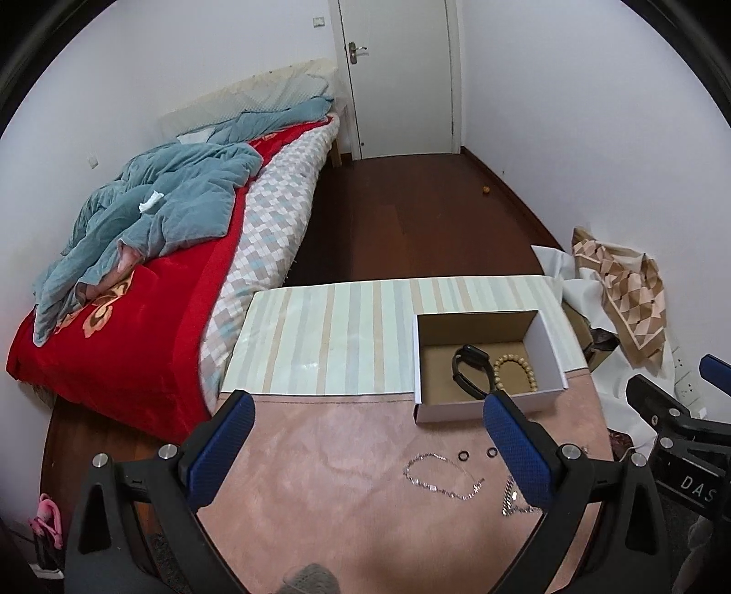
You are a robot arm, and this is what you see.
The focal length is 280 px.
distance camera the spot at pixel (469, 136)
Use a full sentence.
In camera coordinates, the spot at pixel (469, 136) has a depth of 182.1 cm.
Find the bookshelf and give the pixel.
I don't see the bookshelf anywhere in the frame.
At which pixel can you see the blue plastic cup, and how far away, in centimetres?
This photo doesn't show any blue plastic cup.
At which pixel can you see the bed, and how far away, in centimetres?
(137, 256), 55.9 cm
